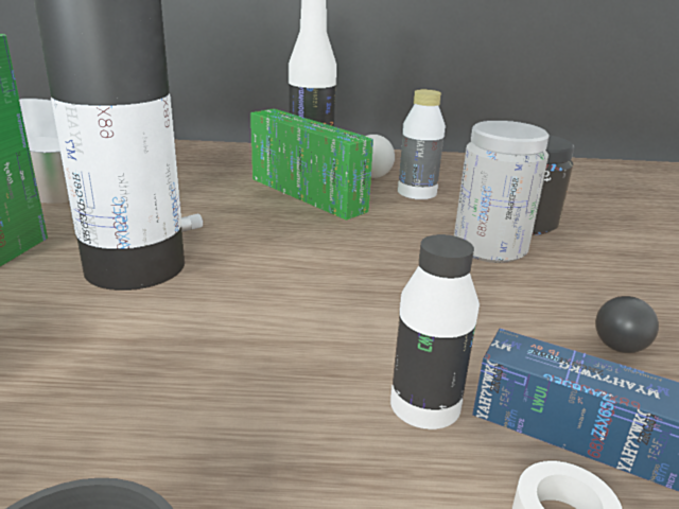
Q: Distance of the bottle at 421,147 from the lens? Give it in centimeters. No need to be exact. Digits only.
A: 68
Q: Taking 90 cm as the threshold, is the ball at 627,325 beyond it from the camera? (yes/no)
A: no
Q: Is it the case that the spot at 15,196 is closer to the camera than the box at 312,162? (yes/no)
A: yes
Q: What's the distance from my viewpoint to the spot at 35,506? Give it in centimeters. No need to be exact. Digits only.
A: 19
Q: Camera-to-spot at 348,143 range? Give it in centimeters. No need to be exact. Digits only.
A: 60
